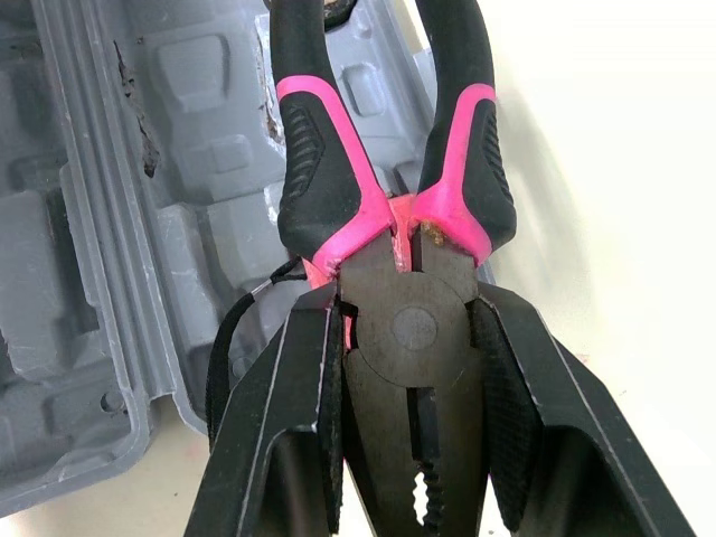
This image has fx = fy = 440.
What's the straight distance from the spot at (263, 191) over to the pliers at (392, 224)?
about 10.7 cm
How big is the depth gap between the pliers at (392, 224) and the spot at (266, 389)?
about 2.1 cm
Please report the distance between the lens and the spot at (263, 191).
about 17.8 cm
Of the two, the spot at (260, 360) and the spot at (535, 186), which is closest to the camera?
the spot at (260, 360)
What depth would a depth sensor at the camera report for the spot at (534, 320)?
about 7.1 cm
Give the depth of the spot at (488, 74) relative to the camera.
about 9.6 cm
